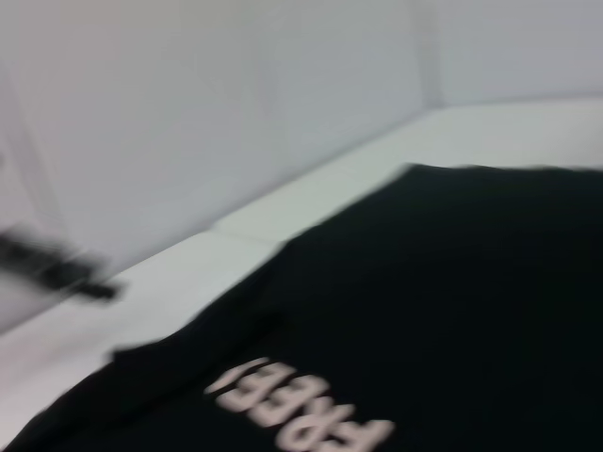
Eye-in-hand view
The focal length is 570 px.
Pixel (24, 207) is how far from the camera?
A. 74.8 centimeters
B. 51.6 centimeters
A. 74.8 centimeters

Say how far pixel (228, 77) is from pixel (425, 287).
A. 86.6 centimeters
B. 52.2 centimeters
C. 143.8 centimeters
B. 52.2 centimeters

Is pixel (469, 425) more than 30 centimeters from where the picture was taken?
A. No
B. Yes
B. Yes

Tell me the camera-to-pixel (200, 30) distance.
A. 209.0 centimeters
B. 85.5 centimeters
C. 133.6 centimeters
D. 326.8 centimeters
B. 85.5 centimeters

